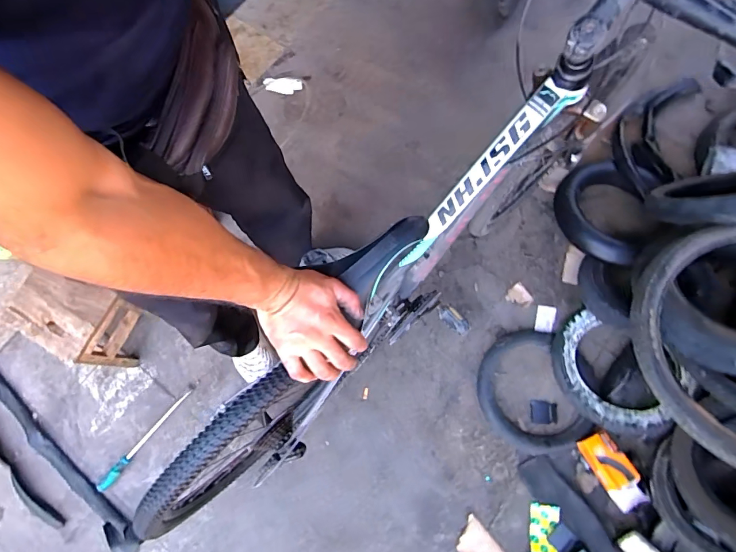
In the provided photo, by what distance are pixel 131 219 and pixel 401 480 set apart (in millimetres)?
1095

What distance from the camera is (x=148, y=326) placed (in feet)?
4.376

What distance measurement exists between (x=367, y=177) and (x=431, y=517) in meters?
1.076

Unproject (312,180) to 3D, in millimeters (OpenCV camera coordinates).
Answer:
(-194, -334, 1451)

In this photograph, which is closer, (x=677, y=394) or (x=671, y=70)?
(x=677, y=394)

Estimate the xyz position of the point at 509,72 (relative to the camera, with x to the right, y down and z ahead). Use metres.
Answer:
(0.495, -0.715, 1.451)

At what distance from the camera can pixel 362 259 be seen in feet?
1.835

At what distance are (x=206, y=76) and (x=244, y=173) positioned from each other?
0.290m

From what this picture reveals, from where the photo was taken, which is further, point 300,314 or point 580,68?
point 580,68

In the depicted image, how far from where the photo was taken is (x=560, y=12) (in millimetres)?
1577

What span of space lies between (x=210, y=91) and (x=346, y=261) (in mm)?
259

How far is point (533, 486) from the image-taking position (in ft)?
3.759

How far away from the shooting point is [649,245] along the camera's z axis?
3.420ft

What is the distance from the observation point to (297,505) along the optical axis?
1.163 metres

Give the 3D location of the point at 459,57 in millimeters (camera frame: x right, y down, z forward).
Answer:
(347, -828, 1567)

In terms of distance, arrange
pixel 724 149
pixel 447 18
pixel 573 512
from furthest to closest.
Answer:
pixel 447 18, pixel 724 149, pixel 573 512

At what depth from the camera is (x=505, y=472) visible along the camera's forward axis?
3.812ft

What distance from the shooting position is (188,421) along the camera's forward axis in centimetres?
123.9

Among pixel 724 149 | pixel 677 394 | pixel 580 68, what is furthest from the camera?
pixel 724 149

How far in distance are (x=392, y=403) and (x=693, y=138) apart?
4.417 ft

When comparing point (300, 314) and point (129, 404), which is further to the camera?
point (129, 404)

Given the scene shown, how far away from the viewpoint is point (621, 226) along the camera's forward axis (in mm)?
1297

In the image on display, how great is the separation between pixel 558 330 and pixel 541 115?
2.593 ft
